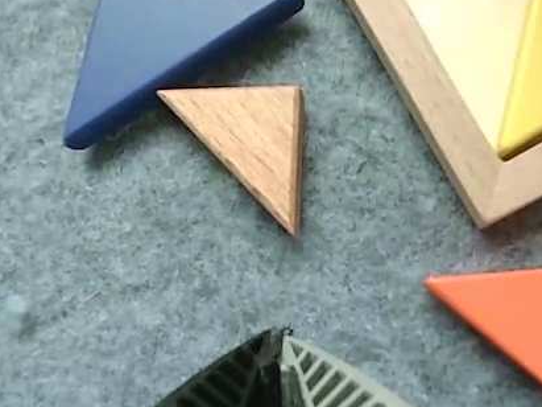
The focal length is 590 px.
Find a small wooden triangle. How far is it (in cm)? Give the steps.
Position in the image: (248, 126)
Endpoints: (224, 165), (301, 91)
Span in the image = sqrt((301 - 224)^2 + (165 - 91)^2) = 107 px
Physical span ≈ 2.4 cm
Distance from the camera = focal length * physical span / span in the image = 590 * 2.4 / 107 = 13.2 cm
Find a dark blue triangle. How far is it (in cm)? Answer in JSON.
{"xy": [165, 21], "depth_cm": 13.8}
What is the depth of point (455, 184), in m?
0.131
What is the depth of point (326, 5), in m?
0.144
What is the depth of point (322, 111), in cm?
14.2
